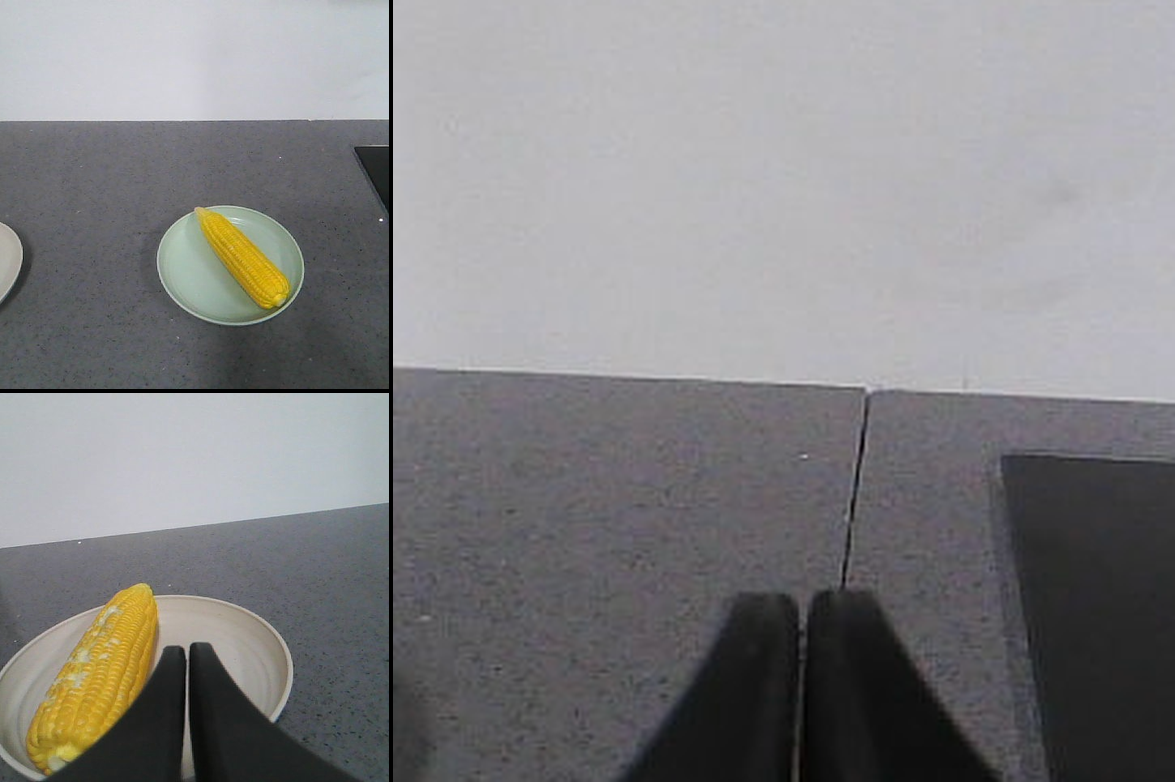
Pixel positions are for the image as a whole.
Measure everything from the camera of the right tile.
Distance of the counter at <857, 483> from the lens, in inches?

20.7 inches.

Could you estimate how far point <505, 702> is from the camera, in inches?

14.6 inches.

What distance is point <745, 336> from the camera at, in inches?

26.3 inches.

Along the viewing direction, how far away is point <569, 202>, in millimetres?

660 millimetres.

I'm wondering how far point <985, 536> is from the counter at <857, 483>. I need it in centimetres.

6.1 centimetres.

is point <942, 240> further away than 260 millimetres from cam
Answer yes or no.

Yes.

